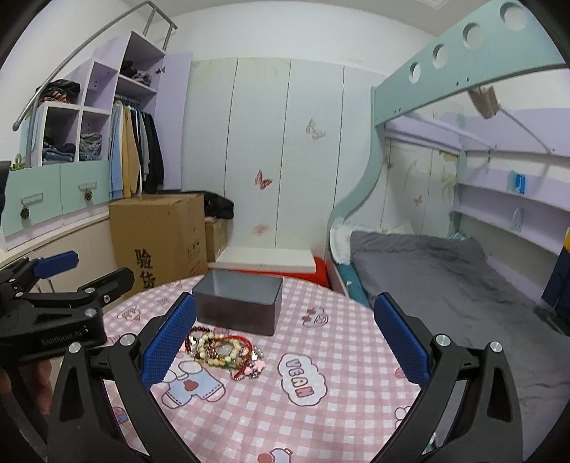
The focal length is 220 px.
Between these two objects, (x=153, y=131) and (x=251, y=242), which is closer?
(x=153, y=131)

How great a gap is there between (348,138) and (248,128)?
2.292 ft

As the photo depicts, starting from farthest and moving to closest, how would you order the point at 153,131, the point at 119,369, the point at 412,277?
the point at 153,131 > the point at 412,277 > the point at 119,369

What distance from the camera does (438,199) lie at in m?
1.49

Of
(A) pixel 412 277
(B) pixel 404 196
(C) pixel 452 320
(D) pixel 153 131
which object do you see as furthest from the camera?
(B) pixel 404 196

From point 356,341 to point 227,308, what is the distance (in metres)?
0.22

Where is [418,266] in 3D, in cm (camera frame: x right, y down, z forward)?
(72.8, 19.1, 103.7)

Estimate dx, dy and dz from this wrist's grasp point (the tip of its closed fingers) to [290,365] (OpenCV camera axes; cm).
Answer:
(0.7, 15.5, 14.5)

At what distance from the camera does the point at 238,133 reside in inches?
55.51

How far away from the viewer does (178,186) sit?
1.45 metres

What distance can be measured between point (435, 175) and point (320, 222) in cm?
104.8

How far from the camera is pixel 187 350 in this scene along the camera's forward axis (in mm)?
278

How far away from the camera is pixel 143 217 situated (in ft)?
2.77

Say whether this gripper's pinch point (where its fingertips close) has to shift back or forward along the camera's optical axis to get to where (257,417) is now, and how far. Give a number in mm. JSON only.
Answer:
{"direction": "forward", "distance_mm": 57}

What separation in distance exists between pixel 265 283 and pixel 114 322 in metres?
0.31

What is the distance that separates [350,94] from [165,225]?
1453 mm

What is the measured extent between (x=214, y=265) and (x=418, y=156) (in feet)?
5.49

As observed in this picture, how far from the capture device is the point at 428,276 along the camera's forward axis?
0.94 metres

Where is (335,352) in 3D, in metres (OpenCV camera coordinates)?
(0.080, 0.188, 0.301)

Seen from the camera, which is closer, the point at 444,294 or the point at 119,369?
the point at 119,369

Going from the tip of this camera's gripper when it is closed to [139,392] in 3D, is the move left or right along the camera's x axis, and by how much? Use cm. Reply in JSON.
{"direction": "left", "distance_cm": 4.3}

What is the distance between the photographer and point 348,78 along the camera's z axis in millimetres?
1277

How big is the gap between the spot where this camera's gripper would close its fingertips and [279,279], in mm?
275

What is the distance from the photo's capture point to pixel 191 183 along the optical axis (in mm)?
1503

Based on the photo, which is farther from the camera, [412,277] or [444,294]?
[412,277]

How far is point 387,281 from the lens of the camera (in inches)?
36.58

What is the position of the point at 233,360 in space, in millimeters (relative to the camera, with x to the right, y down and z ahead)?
(-70, 178, 264)
